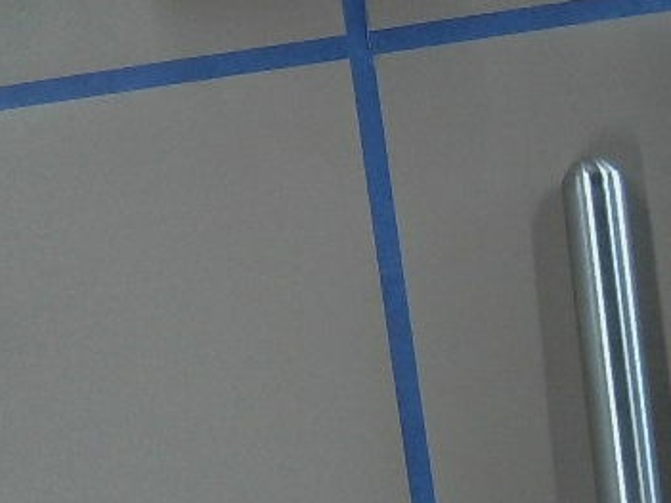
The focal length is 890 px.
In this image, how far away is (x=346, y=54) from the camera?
368 mm

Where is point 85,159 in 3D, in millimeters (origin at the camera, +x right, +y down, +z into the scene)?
(-103, -38, 374)

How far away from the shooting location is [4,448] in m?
0.371

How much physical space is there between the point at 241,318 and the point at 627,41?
193 mm

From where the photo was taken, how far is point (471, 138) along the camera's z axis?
364mm

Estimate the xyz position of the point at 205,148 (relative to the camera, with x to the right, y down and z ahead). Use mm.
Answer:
(-53, -42, 371)

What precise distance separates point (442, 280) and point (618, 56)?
114 mm

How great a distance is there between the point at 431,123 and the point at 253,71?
76 mm

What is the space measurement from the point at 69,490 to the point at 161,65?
0.180 metres

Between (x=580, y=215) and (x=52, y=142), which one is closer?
(x=580, y=215)

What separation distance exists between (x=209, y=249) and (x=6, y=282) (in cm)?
8.6

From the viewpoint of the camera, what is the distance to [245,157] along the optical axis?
36.9 centimetres

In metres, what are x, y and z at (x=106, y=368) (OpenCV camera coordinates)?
(-0.095, 0.048, 0.369)

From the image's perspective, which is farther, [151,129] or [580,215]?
[151,129]

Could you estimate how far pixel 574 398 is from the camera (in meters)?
0.356

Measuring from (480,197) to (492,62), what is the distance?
2.17 inches

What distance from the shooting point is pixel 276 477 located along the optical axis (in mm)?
363

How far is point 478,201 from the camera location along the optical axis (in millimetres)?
362

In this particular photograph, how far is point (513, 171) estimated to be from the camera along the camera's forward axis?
1.187ft

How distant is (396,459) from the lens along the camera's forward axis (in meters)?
0.360

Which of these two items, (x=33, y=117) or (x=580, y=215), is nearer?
(x=580, y=215)
